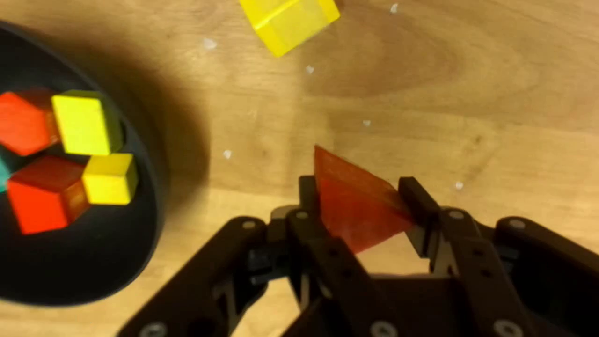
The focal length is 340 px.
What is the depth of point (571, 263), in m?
0.098
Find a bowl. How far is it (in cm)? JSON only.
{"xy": [93, 262], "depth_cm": 23.6}
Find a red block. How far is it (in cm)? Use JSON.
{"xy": [358, 205], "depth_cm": 14.4}
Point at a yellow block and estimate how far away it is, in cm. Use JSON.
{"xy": [289, 24], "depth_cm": 17.9}
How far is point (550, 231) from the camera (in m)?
0.115
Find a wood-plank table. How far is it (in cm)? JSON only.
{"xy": [515, 154], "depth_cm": 23.7}
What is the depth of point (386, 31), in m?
0.208
